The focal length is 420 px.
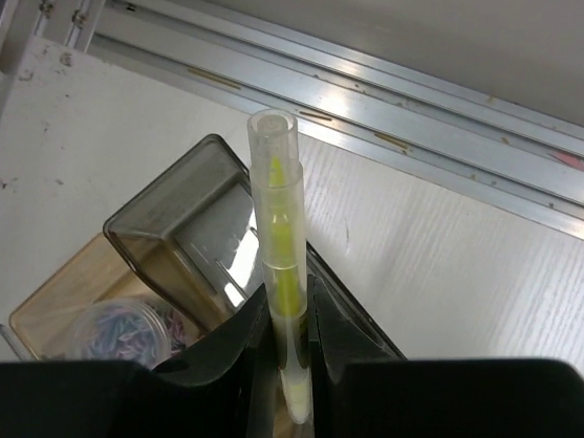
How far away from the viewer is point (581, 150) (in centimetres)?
26.0

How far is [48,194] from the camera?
306 mm

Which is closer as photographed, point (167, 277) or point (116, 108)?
point (167, 277)

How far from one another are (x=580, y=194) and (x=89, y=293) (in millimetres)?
319

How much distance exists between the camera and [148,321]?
23.2cm

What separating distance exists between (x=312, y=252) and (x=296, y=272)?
0.11 m

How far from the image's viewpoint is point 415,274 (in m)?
0.26

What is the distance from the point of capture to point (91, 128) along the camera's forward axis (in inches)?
11.94

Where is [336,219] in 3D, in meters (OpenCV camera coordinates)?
(0.029, 0.001, 0.271)

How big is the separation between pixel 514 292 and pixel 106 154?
0.951ft

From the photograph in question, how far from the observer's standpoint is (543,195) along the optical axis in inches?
10.16

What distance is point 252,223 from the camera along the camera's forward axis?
27.6 centimetres

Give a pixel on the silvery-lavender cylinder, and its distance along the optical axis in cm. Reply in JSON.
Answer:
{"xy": [120, 330], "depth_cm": 23.5}

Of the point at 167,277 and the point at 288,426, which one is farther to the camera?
the point at 167,277

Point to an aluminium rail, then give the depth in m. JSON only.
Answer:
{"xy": [391, 95], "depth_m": 0.286}

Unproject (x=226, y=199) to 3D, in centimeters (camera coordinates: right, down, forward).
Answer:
(-4.3, -1.3, 28.0)

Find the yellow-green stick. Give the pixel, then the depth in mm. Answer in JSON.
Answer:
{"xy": [271, 189], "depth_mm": 103}

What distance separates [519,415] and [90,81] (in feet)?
1.12

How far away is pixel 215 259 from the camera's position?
0.912 feet

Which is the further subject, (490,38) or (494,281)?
(494,281)
